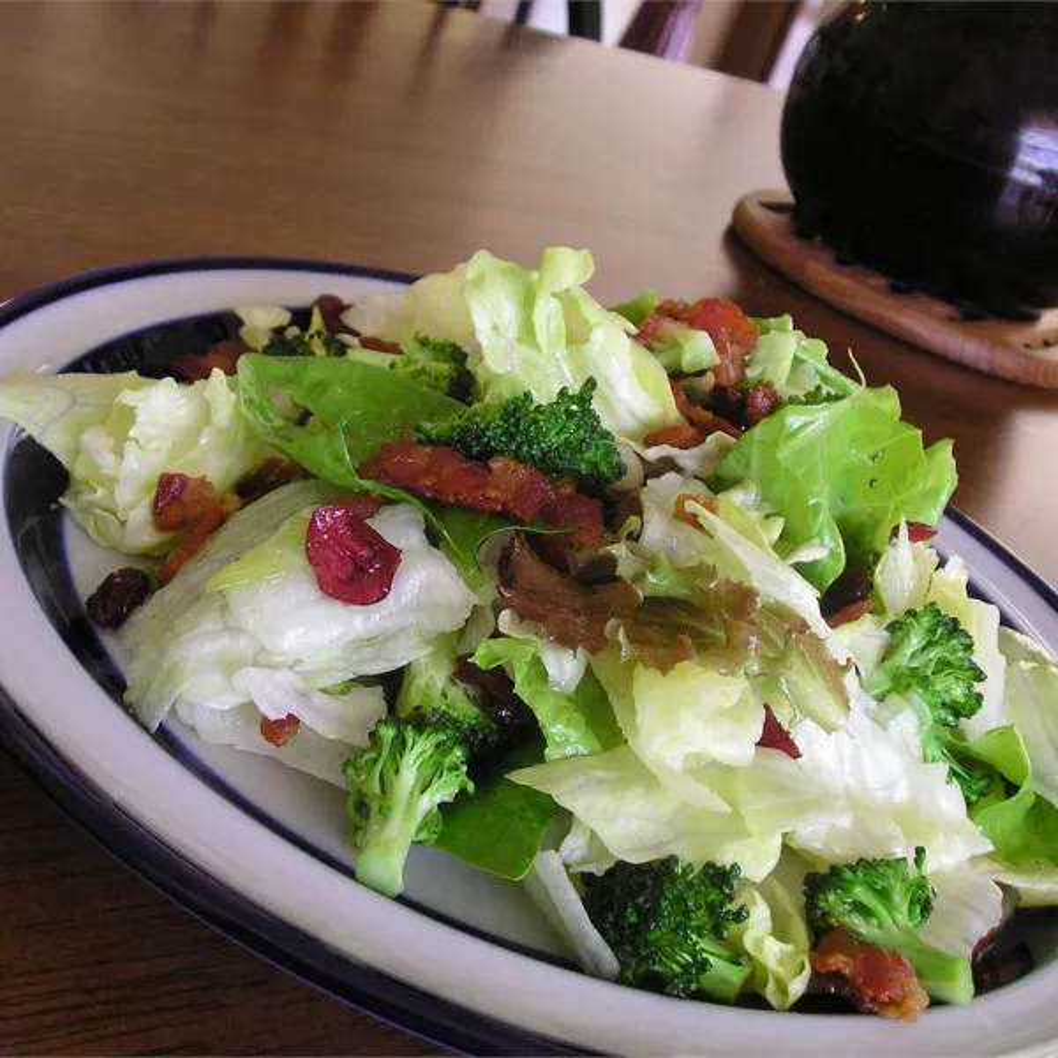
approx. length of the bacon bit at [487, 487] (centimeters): 4
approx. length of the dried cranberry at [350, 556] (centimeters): 2
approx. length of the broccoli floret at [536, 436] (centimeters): 4
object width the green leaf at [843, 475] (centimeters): 4
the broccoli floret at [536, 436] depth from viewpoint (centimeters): 34
